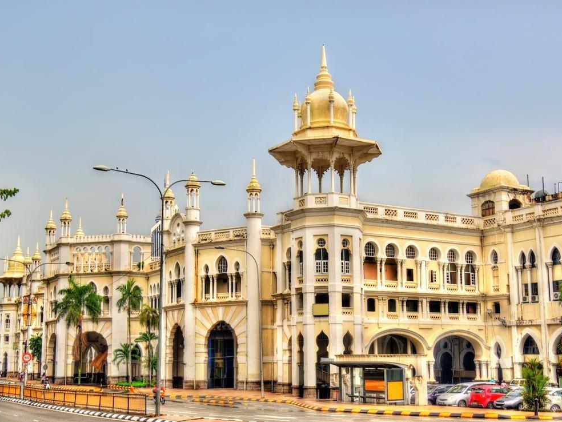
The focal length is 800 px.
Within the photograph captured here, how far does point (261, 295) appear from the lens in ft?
188

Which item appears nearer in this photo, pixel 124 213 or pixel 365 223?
pixel 365 223

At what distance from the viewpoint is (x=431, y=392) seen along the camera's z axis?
4310cm

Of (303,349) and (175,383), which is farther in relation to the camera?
(175,383)

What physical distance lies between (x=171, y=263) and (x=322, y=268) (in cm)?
1891

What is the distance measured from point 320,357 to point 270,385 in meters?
8.79

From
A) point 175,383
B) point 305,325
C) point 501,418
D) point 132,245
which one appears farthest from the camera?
point 132,245

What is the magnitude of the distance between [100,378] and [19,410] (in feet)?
130

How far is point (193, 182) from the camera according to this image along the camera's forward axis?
63.8 m

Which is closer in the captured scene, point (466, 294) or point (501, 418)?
point (501, 418)

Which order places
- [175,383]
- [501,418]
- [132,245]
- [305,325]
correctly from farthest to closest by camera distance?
[132,245], [175,383], [305,325], [501,418]

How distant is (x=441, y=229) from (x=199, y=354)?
2038 cm

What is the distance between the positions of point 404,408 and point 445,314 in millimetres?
16886

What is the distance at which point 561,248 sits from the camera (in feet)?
165

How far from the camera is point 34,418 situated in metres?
33.7

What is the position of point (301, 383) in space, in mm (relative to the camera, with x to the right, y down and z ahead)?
(1300, 11070, 51327)

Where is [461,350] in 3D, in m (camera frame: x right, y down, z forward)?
(13.24, 10.26, 58.57)

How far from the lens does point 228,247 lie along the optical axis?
196 ft

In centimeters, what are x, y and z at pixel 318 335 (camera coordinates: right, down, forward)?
(232, 760, 4896)

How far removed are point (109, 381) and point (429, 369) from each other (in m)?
33.2

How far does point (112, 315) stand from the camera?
2949 inches

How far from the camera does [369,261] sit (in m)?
52.5

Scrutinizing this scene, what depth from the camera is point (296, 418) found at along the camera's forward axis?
3371 centimetres
